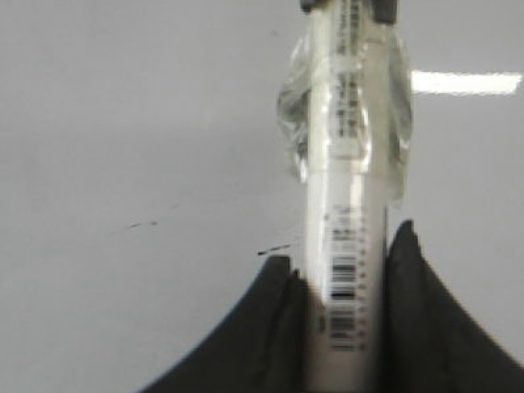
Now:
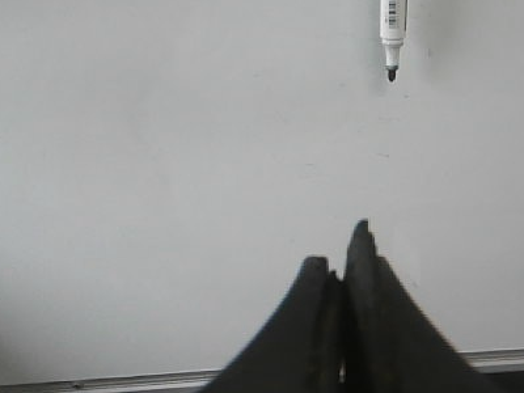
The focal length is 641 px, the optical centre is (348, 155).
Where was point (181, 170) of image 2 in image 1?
out of view
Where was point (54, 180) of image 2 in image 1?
out of view
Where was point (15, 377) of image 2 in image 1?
out of view
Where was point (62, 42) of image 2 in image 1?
out of view
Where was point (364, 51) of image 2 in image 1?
hidden
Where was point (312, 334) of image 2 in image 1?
on the gripper
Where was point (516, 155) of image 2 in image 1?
out of view
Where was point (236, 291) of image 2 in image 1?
out of view
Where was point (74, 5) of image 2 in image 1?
out of view
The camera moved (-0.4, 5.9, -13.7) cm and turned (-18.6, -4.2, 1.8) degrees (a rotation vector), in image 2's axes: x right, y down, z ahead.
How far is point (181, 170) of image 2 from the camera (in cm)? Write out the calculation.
In image 1: out of view, so can't triangulate
Estimated depth ~ 40.7 cm
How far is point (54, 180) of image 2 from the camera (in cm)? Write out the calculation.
In image 1: out of view, so can't triangulate
Estimated depth ~ 40.6 cm
